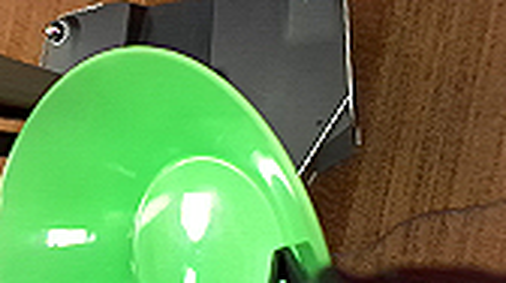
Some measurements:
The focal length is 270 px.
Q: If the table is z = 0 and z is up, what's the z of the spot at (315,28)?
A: ~28.3 centimetres
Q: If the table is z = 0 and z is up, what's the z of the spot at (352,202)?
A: ~0.0 centimetres
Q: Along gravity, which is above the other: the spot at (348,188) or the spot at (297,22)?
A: the spot at (297,22)
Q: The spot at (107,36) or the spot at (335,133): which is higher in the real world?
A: the spot at (335,133)
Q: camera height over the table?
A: ~69.1 centimetres
